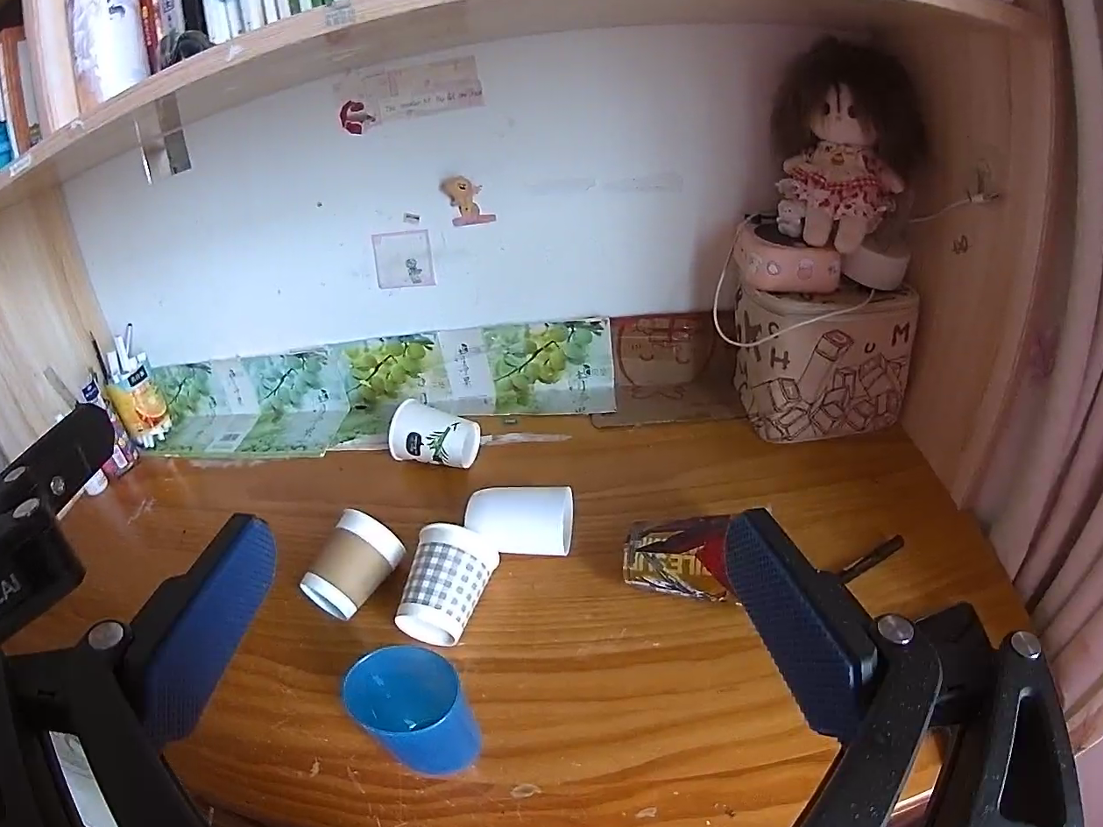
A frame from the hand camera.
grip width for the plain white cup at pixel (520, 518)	6.1cm
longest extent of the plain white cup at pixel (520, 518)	9.7cm
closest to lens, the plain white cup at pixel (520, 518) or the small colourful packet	the small colourful packet
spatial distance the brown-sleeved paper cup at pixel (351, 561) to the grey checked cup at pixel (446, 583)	9.1cm
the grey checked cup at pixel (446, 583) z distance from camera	39.0cm
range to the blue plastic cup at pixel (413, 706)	31.4cm
